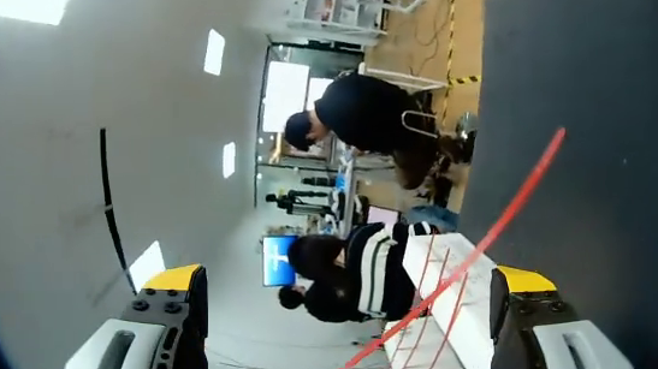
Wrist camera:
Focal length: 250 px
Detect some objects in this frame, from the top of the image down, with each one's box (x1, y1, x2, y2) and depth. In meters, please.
- black tripod: [266, 190, 332, 216]; 4.058 m
- computer monitor: [367, 206, 399, 225]; 1.412 m
- computer monitor: [262, 234, 298, 287]; 2.418 m

